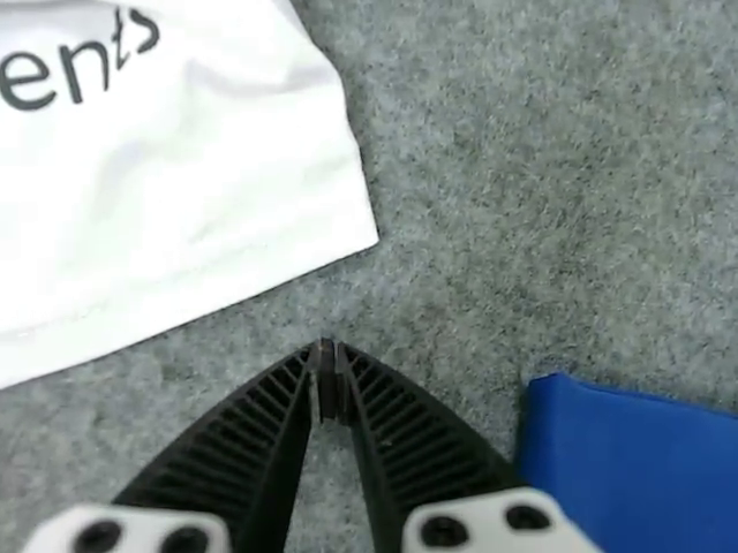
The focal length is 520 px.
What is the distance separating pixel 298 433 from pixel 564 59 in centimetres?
12.7

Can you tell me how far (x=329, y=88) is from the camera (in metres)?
0.135

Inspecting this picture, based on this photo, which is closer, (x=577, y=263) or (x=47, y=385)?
(x=47, y=385)

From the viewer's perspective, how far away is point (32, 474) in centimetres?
13.0

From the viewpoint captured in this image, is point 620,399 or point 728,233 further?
point 728,233

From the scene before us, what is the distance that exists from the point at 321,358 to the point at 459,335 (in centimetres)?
4.5

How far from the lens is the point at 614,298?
158 mm

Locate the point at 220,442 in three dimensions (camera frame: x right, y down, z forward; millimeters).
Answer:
(-24, 30, 92)

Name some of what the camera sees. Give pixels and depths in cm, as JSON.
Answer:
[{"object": "black-lettered white shirt", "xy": [162, 183], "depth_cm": 13.2}]

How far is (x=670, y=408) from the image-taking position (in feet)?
0.473

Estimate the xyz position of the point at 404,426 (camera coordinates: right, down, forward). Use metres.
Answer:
(0.009, 0.029, 0.097)

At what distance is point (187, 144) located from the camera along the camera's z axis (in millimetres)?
132

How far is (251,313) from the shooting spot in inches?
5.47

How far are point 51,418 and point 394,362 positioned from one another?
0.088 m

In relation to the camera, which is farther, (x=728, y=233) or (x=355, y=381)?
(x=728, y=233)

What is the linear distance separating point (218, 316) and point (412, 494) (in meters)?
0.075

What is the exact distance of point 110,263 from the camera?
0.427 ft

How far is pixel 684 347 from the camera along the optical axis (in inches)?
6.42
